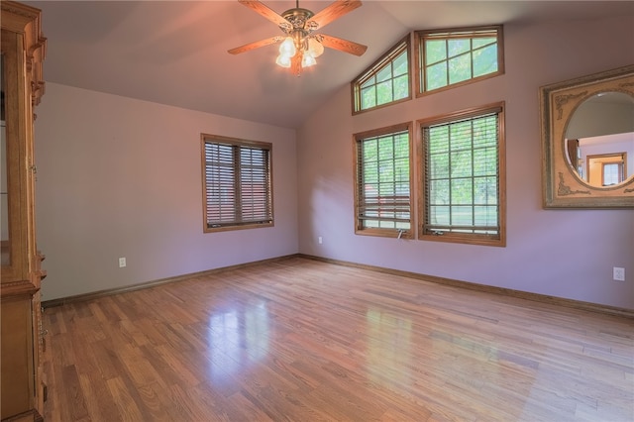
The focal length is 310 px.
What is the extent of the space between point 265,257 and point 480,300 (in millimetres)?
3458

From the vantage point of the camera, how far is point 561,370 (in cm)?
198

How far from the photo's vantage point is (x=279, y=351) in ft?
7.63

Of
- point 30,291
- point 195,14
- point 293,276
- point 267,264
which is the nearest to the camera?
point 30,291

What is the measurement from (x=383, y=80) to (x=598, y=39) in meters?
2.43

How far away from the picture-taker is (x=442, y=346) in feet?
7.66

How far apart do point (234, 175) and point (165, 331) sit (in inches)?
115

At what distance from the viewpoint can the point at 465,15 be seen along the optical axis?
133 inches

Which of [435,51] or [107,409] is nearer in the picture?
[107,409]

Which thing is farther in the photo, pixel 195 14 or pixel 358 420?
pixel 195 14

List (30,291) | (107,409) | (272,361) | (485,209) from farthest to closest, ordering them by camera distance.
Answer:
(485,209) > (272,361) > (107,409) > (30,291)

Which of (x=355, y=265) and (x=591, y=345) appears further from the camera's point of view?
(x=355, y=265)

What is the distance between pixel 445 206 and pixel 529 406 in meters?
2.71

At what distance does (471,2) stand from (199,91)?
336cm

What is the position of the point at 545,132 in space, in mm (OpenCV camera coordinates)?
(2347, -809, 3141)

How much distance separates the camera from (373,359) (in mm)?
2170

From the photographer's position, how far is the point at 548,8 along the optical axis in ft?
9.31

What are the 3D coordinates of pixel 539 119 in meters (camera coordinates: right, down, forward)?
(2.32, -0.95, 3.18)

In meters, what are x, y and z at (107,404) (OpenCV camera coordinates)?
(-1.20, 1.11, 1.75)

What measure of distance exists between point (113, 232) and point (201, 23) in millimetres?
2687

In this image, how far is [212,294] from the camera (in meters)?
3.75

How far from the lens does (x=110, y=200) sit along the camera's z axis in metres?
3.82

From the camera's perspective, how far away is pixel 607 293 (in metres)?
2.90
